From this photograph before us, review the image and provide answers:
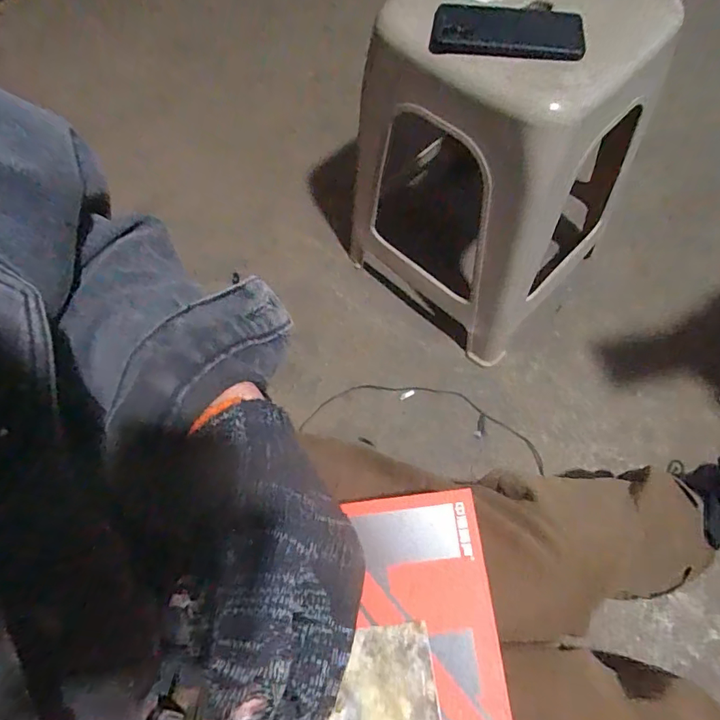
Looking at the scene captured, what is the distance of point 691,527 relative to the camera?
0.526 metres

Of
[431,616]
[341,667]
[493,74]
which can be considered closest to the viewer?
[341,667]

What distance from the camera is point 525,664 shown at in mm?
331

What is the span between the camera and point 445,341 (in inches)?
33.72

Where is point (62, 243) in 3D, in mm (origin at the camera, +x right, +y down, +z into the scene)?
(-157, -62, 263)

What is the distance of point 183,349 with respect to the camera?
0.781ft

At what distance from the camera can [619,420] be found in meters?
0.785

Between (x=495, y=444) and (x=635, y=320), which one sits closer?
(x=495, y=444)

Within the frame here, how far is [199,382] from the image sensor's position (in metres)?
0.233

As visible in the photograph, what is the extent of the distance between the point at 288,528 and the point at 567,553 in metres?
0.275

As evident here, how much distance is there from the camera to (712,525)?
580 mm

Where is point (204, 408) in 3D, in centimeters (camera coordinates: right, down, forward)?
(-7.2, 2.2, 22.8)

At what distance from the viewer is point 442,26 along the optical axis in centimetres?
51.0

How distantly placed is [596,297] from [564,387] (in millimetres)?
196

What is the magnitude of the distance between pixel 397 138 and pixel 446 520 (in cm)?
84.2

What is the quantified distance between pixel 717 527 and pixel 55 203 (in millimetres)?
742

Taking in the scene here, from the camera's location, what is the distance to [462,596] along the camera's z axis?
0.312 m

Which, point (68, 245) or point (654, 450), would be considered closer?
point (68, 245)

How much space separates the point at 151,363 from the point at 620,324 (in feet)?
2.834

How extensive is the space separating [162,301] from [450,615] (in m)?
0.261

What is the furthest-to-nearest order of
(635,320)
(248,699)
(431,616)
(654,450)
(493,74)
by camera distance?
(635,320) > (654,450) > (493,74) > (431,616) > (248,699)

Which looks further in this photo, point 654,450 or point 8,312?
point 654,450

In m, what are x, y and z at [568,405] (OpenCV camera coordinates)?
(0.356, 0.076, 0.798)
